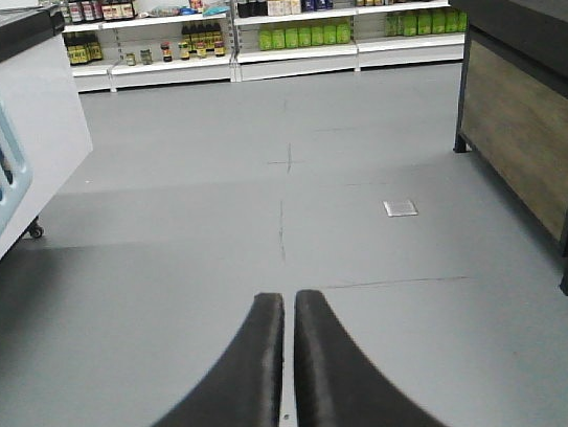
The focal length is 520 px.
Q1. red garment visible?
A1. no

Q2. Judging from the image, how far is point x=486, y=203 from the shelves at x=296, y=14? A rough figure will do. Answer "n/a" if you can't see it.
A2. 2.4 metres

